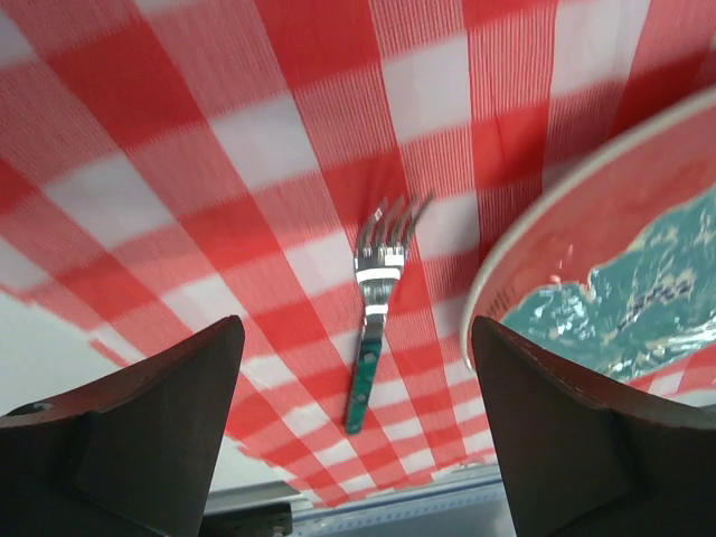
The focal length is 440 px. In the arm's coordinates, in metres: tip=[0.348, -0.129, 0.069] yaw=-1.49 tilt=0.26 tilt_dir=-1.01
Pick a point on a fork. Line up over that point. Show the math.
Fork: at (386, 234)
Going straight down, the gripper lands at: (316, 244)
Gap right in the picture: about 0.030 m
Gap up in the picture: about 0.003 m
Picture right, in the arm's axes = (cos(yaw), sin(yaw)) = (cos(-1.49), sin(-1.49)) = (0.081, -0.997)
Picture up, in the arm's axes = (-sin(yaw), cos(yaw)) = (0.997, 0.081)
Move = gap right * picture right + gap up * picture up = 0.030 * (0.081, -0.997) + 0.003 * (0.997, 0.081) = (0.005, -0.030) m
Goal = tip + move = (0.348, -0.129) + (0.005, -0.030) = (0.353, -0.159) m
Length of the move = sqrt(0.005^2 + (-0.030)^2) = 0.030 m
Lined up to begin with (within 0.02 m)? 0.030 >= 0.02, so no
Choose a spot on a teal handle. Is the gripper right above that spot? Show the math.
Teal handle: at (364, 375)
Going straight down, the gripper lands at: (316, 244)
Gap right in the picture: about 0.022 m
Gap up in the picture: about -0.099 m
Picture right, in the arm's axes = (cos(yaw), sin(yaw)) = (cos(-1.49), sin(-1.49)) = (0.081, -0.997)
Picture up, in the arm's axes = (-sin(yaw), cos(yaw)) = (0.997, 0.081)
Move = gap right * picture right + gap up * picture up = 0.022 * (0.081, -0.997) + (-0.099) * (0.997, 0.081) = (-0.097, -0.030) m
Goal = tip + move = (0.348, -0.129) + (-0.097, -0.030) = (0.251, -0.159) m
Length of the move = sqrt((-0.097)^2 + (-0.030)^2) = 0.102 m
Lined up (within 0.02 m)? 0.102 >= 0.02, so no
